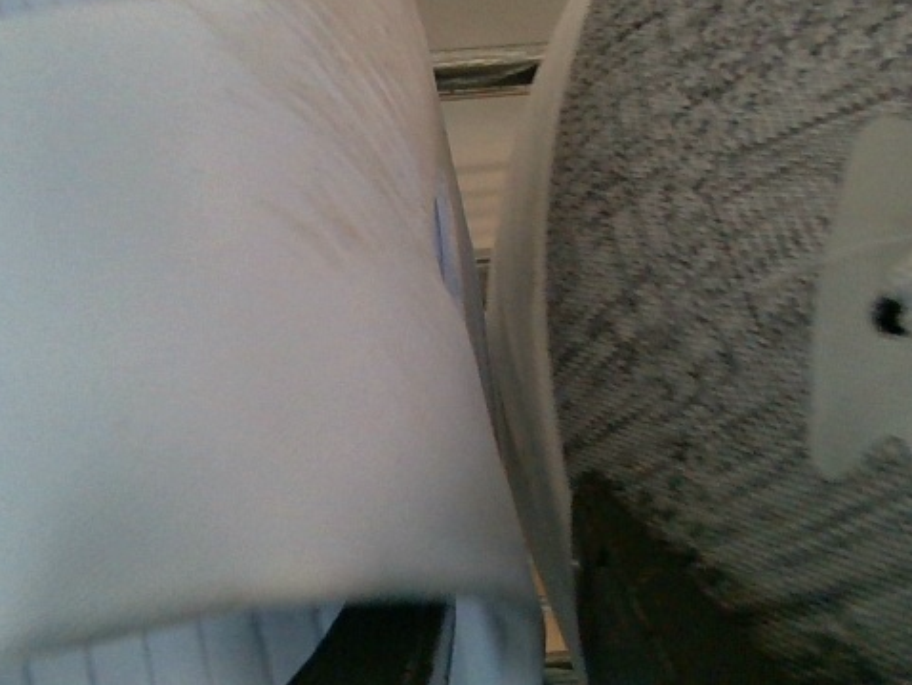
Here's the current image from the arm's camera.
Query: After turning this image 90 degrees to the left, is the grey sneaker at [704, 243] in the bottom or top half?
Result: top
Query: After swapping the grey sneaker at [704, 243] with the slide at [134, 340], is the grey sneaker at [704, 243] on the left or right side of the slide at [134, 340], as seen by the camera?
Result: left
